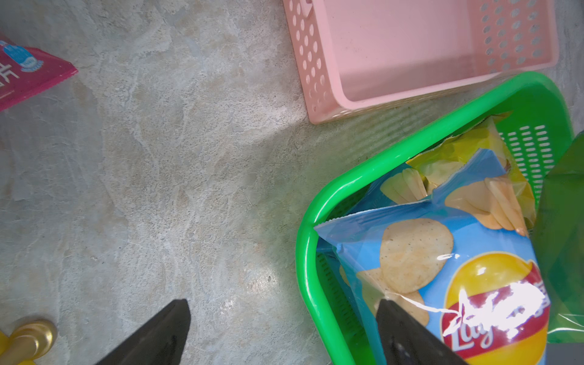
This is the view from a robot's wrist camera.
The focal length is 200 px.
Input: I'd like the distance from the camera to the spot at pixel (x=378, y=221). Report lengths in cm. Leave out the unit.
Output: 14.9
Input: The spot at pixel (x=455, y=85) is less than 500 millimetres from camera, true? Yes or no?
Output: yes
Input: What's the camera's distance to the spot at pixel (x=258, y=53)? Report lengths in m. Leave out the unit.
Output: 0.234
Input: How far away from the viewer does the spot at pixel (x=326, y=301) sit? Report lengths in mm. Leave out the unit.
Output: 163
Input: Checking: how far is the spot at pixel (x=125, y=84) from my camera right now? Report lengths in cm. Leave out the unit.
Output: 20.0
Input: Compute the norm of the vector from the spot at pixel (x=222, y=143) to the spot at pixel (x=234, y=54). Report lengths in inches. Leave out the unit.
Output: 3.7
